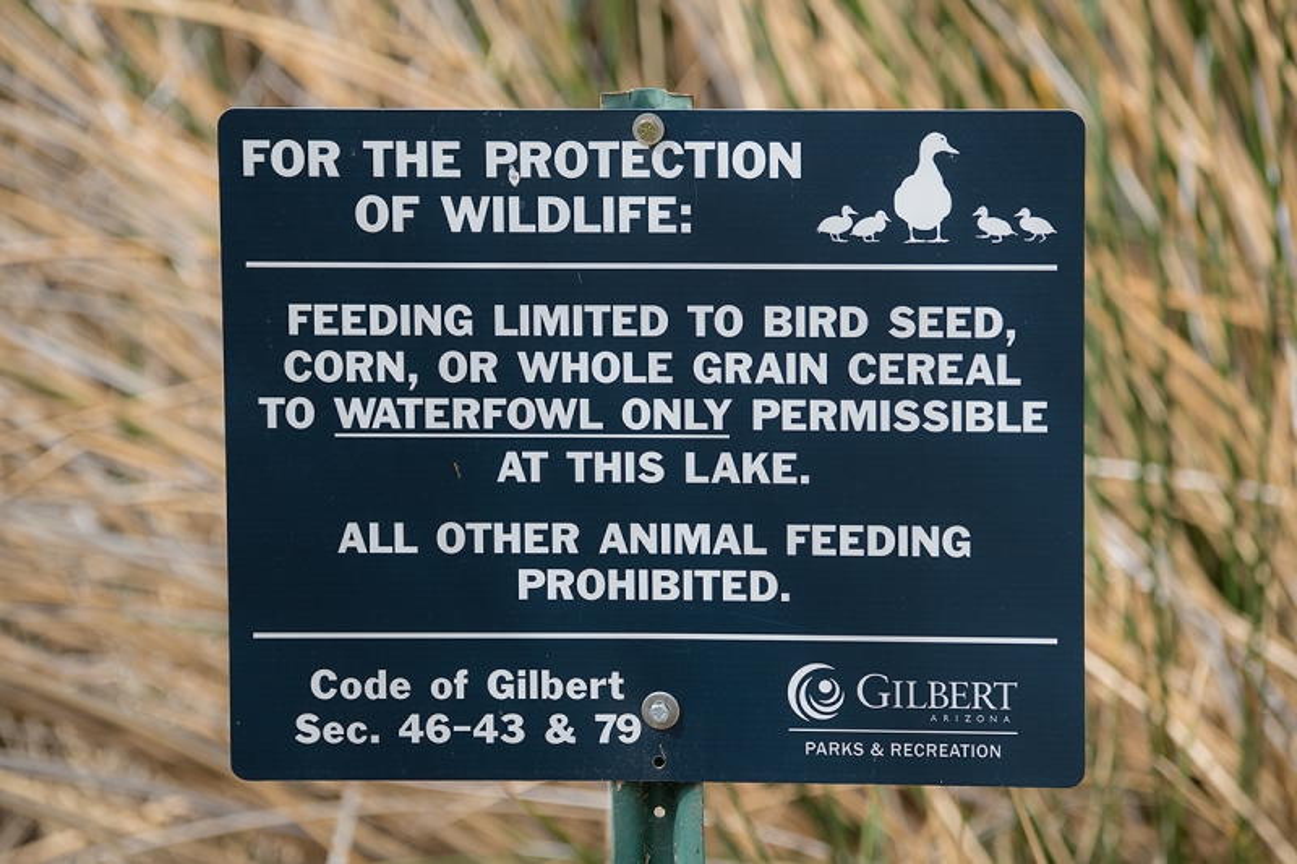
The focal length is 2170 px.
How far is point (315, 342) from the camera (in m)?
1.198
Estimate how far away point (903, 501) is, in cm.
118.4
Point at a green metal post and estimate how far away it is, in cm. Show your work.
Location: (657, 822)
Edge pixels: (613, 822), (701, 824)
Span in the image = √((701 - 613)² + (824 - 822)²) = 88 px
Actual span ≈ 4.9 cm
Distance from the camera = focal length × actual span / span in the image = 2170 × 4.9 / 88 = 120.8 cm
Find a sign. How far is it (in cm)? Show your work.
Location: (654, 448)
Edge pixels: (232, 435), (1075, 461)
Span in the image = √((1075 - 232)² + (461 - 435)²) = 843 px
Actual span ≈ 46.2 cm
Distance from the camera = focal length × actual span / span in the image = 2170 × 46.2 / 843 = 118.9 cm
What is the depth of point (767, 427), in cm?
118.5
